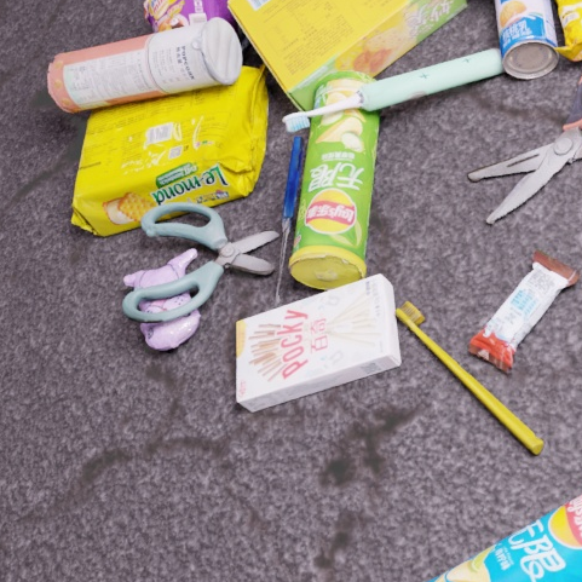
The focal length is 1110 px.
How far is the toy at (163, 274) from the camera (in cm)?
111.5
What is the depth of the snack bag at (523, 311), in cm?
91.8
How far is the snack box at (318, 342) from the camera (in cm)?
100.6
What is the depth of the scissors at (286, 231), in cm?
105.9
